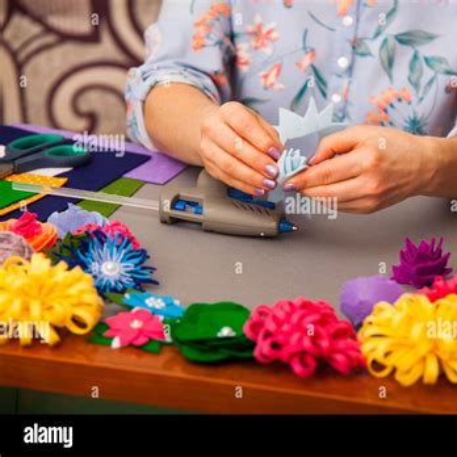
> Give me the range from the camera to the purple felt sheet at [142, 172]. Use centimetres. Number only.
149
